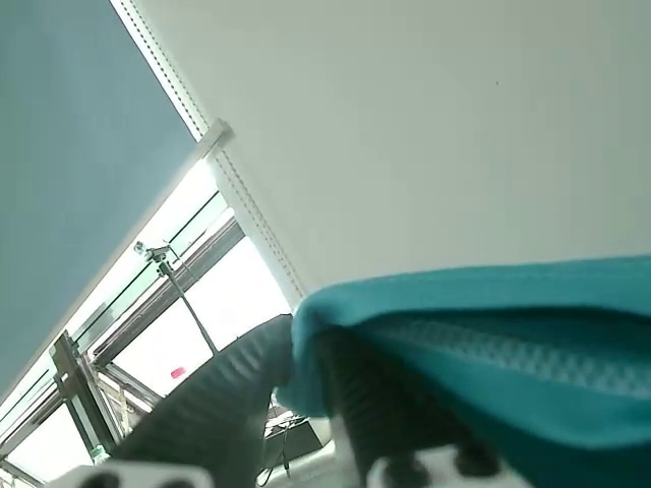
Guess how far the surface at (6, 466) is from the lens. 1.876m
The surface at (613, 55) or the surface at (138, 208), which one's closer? The surface at (613, 55)
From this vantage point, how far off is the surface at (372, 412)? 0.091m
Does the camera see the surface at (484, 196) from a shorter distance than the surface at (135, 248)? Yes
